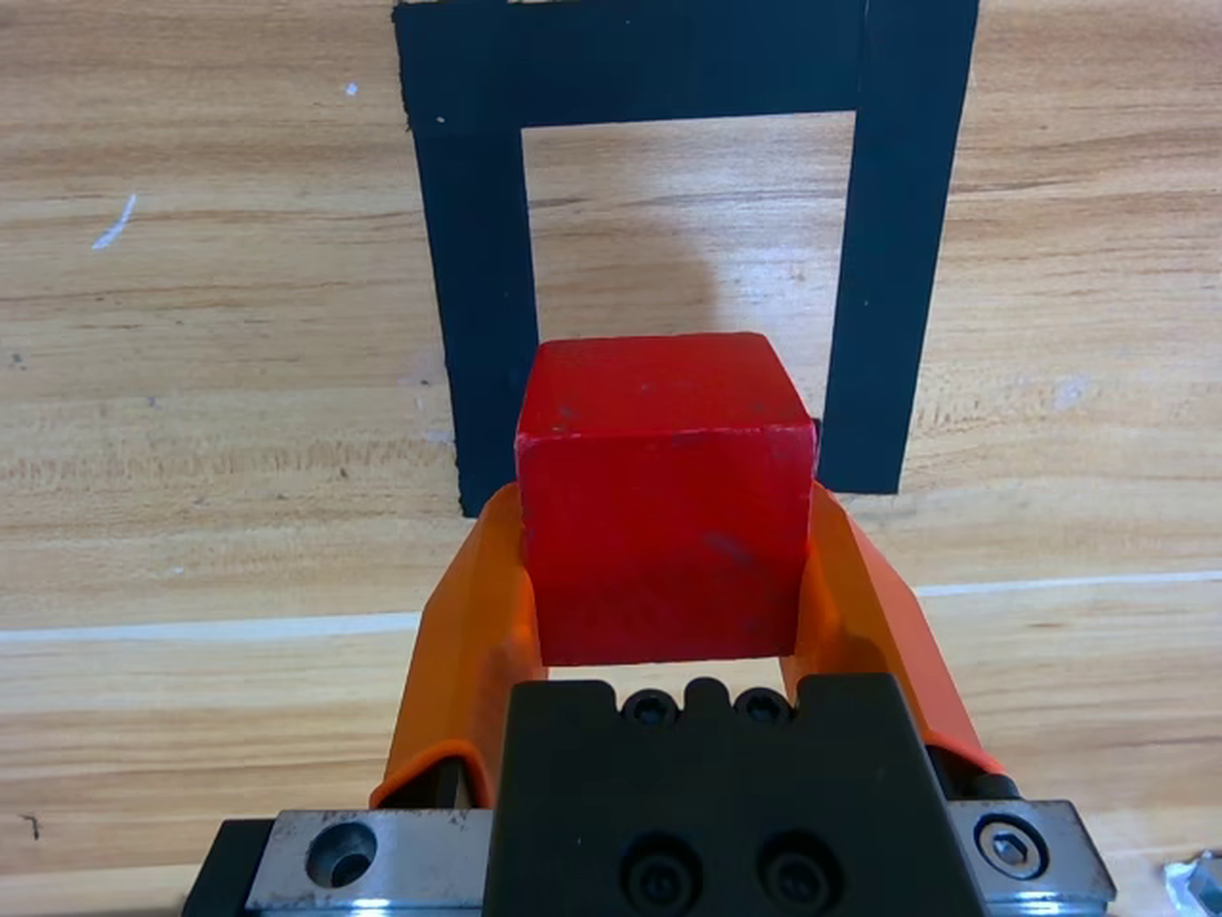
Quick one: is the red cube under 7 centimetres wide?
Yes

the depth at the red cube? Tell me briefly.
The distance from the camera to the red cube is 10.0 centimetres.

